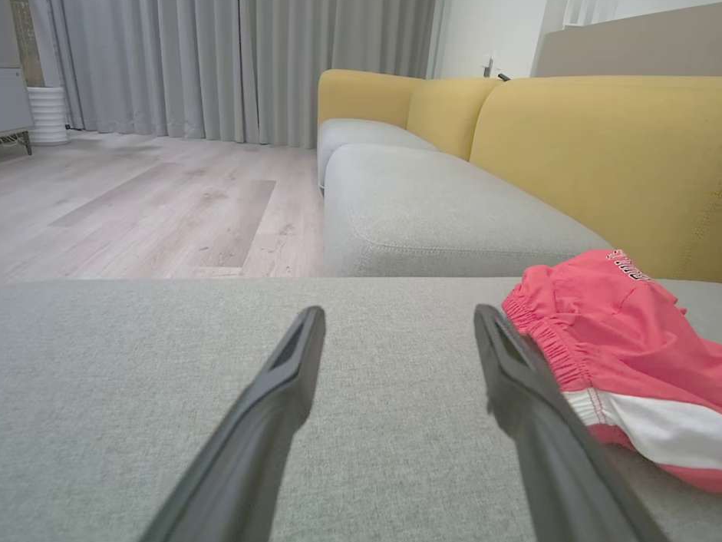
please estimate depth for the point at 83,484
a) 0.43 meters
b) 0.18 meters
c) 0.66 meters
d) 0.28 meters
b
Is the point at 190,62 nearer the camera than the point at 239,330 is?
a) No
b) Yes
a
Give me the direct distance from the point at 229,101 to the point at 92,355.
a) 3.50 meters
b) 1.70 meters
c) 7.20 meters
a
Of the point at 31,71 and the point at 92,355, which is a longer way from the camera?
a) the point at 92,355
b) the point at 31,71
b
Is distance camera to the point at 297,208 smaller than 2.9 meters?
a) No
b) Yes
b
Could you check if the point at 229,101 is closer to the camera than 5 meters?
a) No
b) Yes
b
